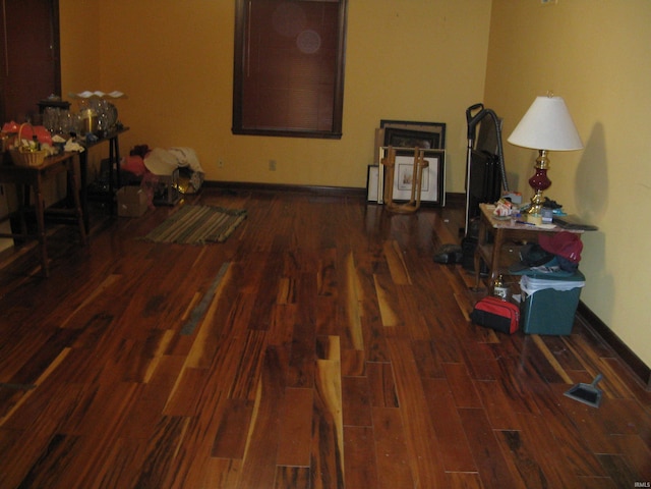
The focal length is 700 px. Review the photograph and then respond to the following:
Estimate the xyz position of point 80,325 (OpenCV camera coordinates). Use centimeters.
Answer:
(-132, 44, 375)

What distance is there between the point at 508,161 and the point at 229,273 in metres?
2.86

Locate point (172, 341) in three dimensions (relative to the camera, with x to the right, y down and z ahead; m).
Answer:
(-0.80, 0.51, 3.63)

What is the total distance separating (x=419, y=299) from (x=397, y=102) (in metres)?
3.47

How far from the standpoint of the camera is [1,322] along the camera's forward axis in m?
3.74

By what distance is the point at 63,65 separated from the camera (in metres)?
6.29

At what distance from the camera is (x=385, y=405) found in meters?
3.07

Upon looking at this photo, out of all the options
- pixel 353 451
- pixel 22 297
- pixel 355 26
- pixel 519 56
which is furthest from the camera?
pixel 355 26

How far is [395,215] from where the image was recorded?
22.2 ft

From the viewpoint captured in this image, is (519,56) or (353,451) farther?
(519,56)

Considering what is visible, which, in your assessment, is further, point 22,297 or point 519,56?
point 519,56

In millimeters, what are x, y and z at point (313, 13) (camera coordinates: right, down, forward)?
(-120, -2359, 7133)

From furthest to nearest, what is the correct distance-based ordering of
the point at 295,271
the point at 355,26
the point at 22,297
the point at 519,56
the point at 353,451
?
1. the point at 355,26
2. the point at 519,56
3. the point at 295,271
4. the point at 22,297
5. the point at 353,451

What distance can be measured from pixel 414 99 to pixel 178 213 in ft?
9.15

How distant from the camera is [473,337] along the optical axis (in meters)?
3.87

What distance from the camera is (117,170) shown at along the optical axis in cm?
645

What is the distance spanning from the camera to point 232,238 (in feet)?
18.5

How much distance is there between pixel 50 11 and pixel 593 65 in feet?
14.5

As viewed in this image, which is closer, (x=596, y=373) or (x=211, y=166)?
(x=596, y=373)

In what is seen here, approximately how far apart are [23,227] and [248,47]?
3.19m

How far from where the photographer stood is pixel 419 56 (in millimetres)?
7258

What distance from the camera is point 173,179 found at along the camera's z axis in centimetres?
684

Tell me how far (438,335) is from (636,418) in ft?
3.69
